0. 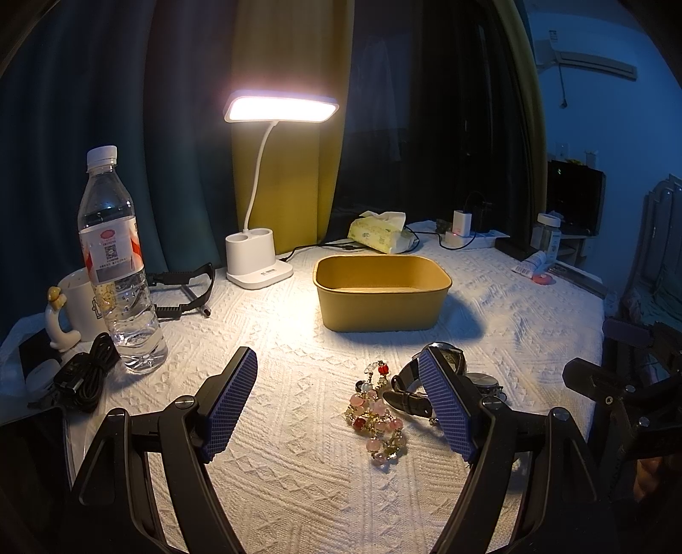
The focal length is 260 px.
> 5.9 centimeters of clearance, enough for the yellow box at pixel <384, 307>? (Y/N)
N
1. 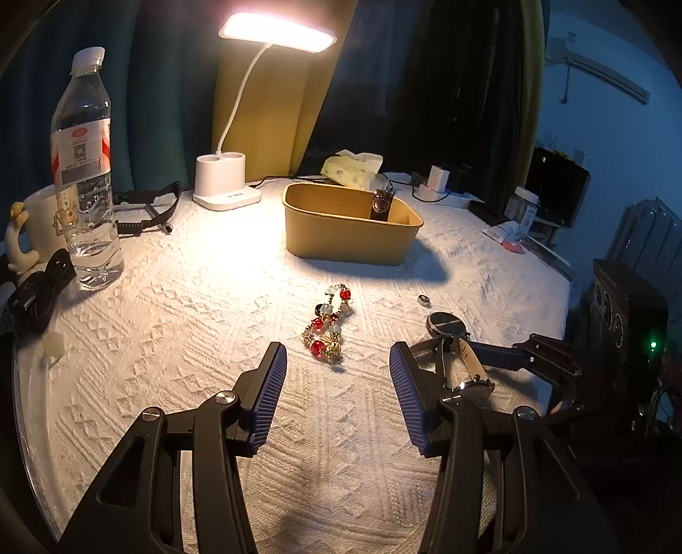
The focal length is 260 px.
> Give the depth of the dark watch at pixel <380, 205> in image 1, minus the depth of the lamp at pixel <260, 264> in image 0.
-14.7 centimeters
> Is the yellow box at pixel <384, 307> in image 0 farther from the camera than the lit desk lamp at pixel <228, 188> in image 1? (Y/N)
N
